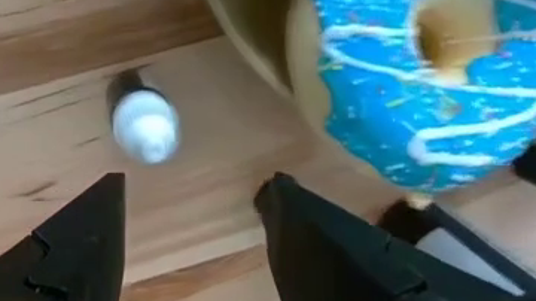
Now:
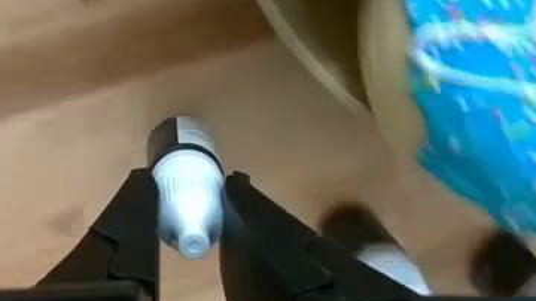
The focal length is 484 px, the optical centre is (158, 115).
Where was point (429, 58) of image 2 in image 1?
[334, 48]
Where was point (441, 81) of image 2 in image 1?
[343, 64]
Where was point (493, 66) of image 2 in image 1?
[380, 57]
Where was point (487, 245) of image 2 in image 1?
[391, 210]
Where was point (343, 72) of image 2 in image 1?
[273, 64]
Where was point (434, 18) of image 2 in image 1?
[338, 21]
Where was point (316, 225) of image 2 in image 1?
[252, 198]
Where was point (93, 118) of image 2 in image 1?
[67, 98]
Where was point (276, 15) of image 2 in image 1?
[223, 15]
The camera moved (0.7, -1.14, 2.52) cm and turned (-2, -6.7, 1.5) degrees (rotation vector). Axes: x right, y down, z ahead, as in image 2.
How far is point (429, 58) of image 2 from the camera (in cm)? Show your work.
In image 1: (334, 48)
Lens distortion: small
Without the rotation = (334, 48) rotated by (2, 6.7, -1.5) degrees = (400, 21)
Parallax in y = 21 − 58 = -37 px
Pixels from centre = 21 − 115 = -94 px
Depth = (focal length × move down − pixels from centre × move ahead) ÷ parallax = (484 × (-1.14) − (-94) × 2.52) ÷ (-37) = (-551.76 − (-236.88)) ÷ (-37) = -314.88 ÷ (-37) = 8.5 cm
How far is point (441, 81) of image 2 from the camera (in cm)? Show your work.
In image 1: (343, 64)
Lens distortion: small
Without the rotation = (343, 64) rotated by (2, 6.7, -1.5) degrees = (411, 38)
Parallax in y = 38 − 81 = -43 px
Pixels from centre = 38 − 115 = -77 px
Depth = (focal length × move down − pixels from centre × move ahead) ÷ parallax = (484 × (-1.14) − (-77) × 2.52) ÷ (-43) = (-551.76 − (-194.04)) ÷ (-43) = -357.72 ÷ (-43) = 8.3 cm
